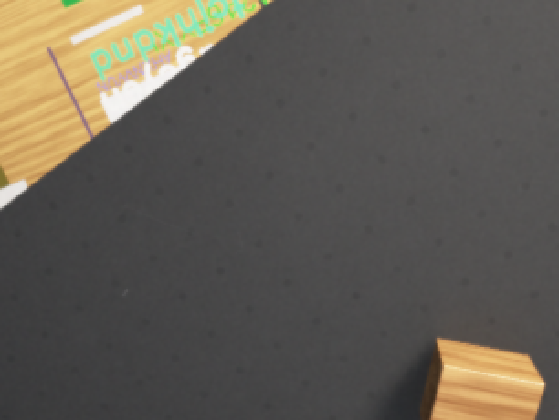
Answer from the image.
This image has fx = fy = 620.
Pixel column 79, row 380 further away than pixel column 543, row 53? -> Yes.
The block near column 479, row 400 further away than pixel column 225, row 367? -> No.
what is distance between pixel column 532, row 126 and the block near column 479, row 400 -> 11.9 cm.
